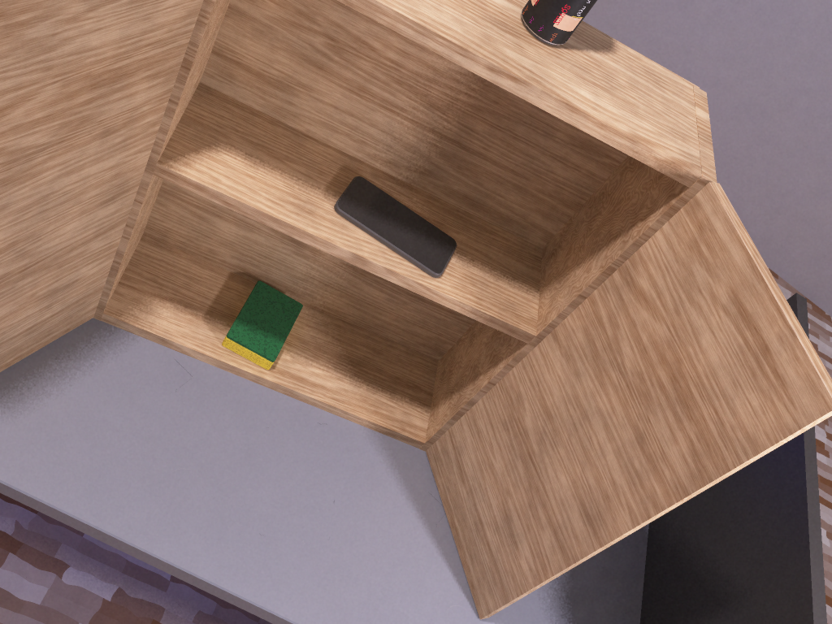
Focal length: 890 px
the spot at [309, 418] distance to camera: 48.6 inches
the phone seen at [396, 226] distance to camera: 41.3 inches
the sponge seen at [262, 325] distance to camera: 48.3 inches
